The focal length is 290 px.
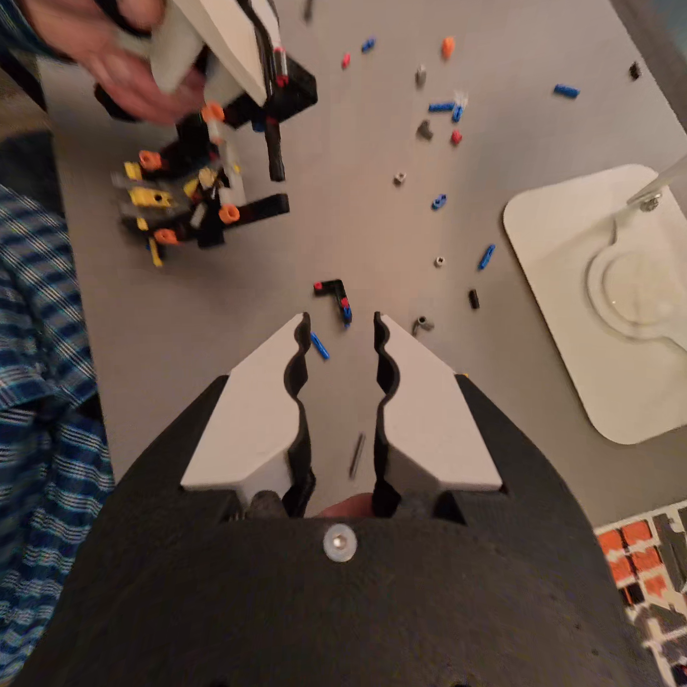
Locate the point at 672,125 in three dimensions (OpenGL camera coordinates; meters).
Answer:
(0.329, 0.218, -0.288)

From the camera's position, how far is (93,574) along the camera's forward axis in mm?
49

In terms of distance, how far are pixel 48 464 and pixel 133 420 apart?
0.069 m

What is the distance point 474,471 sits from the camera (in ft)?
0.214

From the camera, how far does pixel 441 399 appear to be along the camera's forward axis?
84 mm

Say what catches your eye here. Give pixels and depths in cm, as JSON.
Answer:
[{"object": "grey table", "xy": [371, 230], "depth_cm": 24.9}]

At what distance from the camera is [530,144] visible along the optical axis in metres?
0.274

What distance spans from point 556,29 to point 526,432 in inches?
16.24

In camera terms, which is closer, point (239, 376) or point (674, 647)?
point (239, 376)

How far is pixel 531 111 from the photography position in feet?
0.922

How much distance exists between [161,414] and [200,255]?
12.8 cm

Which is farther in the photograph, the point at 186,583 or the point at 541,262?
the point at 541,262

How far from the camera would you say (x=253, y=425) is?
0.075 m

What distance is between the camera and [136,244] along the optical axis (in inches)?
9.19

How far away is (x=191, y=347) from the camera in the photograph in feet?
0.728

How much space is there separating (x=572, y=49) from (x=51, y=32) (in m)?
0.445

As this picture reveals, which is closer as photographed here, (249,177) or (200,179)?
(200,179)

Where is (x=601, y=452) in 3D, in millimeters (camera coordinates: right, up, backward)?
(203, -85, -227)
